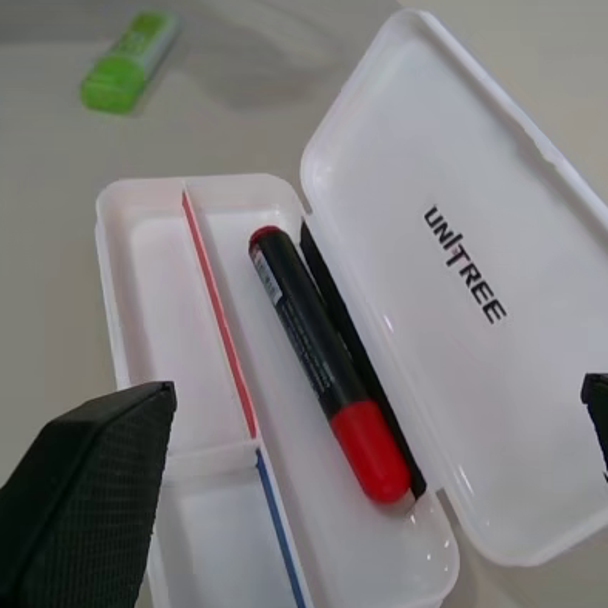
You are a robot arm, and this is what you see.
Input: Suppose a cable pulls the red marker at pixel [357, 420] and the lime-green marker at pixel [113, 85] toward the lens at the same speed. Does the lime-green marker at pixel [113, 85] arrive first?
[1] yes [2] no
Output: [2]
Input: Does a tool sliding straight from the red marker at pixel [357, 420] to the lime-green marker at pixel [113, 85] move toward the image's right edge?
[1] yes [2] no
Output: [2]
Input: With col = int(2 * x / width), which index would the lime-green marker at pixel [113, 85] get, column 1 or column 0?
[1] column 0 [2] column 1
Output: [1]
